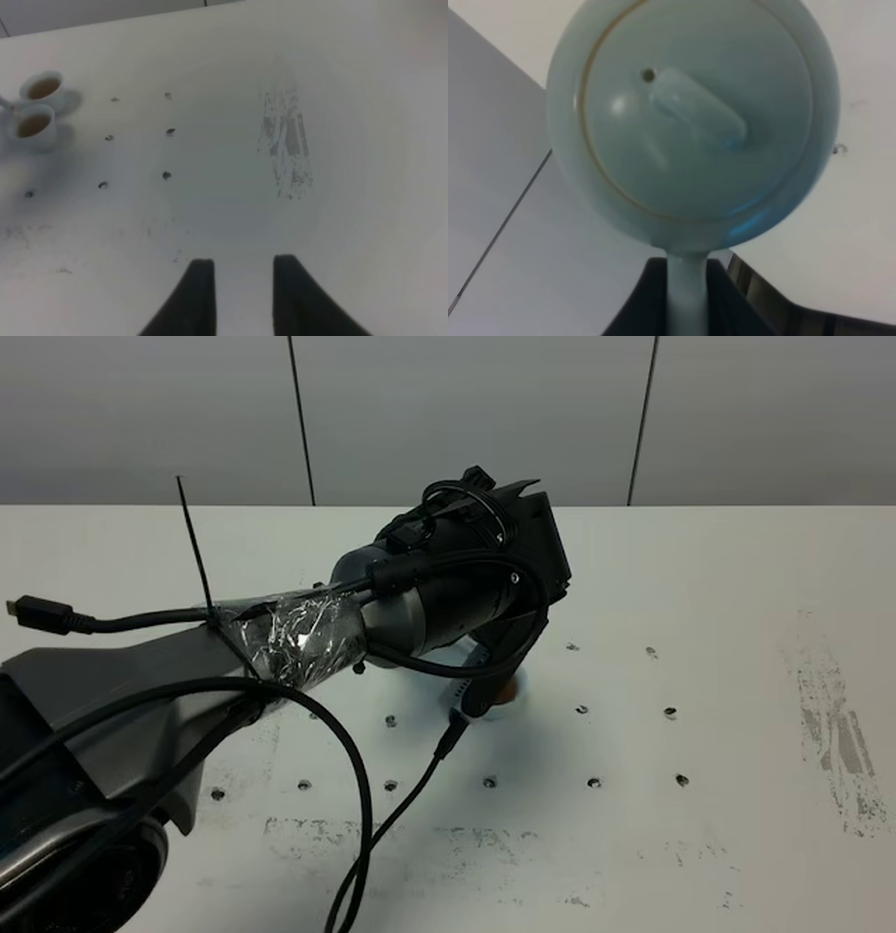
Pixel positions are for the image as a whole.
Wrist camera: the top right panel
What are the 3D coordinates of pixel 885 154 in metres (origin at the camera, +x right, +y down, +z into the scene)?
(0.133, -0.008, 0.266)

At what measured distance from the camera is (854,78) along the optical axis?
227 mm

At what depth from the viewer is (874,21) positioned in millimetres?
198

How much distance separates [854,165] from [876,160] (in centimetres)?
1.5

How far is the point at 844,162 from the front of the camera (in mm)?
282

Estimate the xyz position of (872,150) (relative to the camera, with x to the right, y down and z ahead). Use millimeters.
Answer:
(125, -10, 266)

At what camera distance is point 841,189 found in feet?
1.01

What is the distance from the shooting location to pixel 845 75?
22.8cm

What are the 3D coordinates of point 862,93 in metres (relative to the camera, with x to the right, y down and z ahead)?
(0.105, -0.040, 0.234)

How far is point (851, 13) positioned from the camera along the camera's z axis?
19.9cm

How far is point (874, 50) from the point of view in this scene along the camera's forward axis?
0.21 m

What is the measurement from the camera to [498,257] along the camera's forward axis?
0.53 metres
